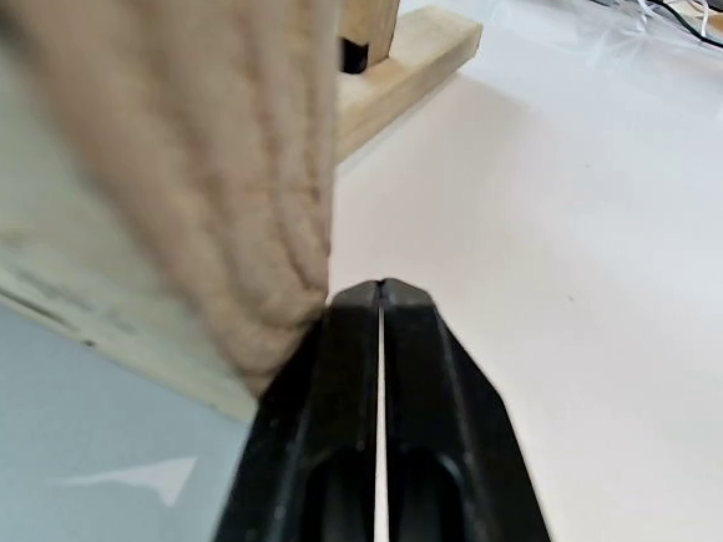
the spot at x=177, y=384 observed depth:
4 in.
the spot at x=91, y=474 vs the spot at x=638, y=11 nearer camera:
The spot at x=91, y=474.
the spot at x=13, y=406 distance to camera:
4 in.
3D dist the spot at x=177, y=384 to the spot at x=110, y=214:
2 in.
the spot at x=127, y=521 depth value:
3 in.
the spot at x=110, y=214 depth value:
3 in.
